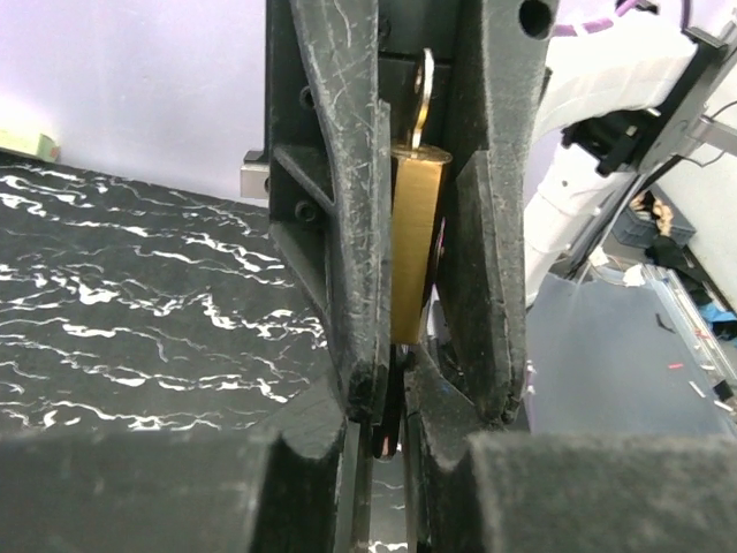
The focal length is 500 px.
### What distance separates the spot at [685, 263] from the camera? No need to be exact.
97 inches

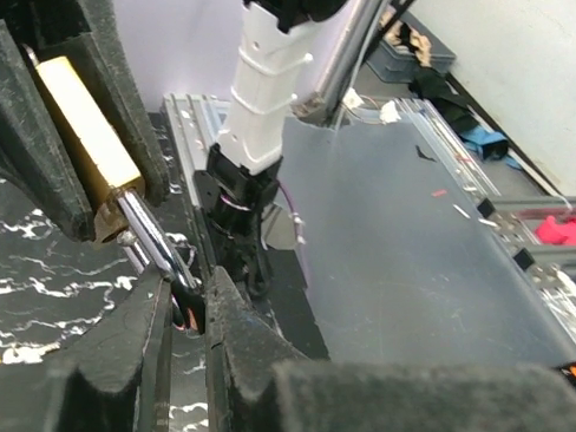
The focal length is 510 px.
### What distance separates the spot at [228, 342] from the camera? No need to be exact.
3 inches

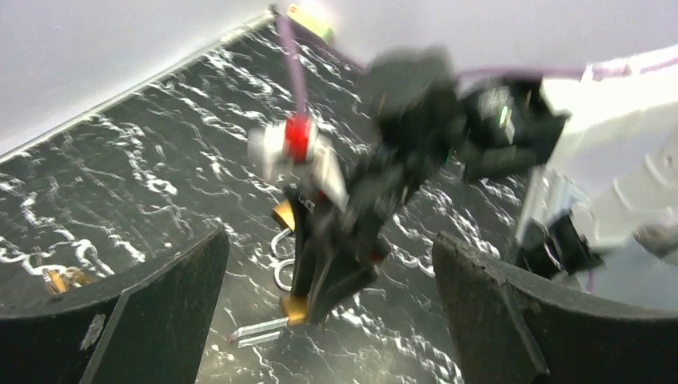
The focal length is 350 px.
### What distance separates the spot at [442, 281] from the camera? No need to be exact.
5 inches

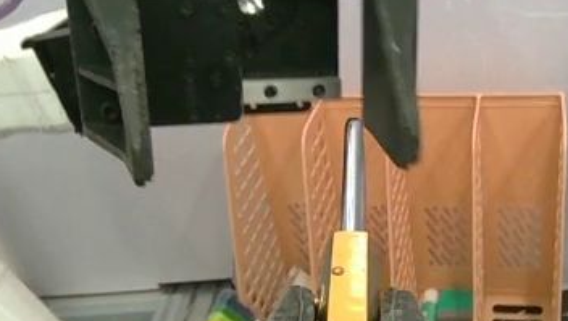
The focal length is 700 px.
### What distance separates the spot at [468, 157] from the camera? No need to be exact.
28 inches

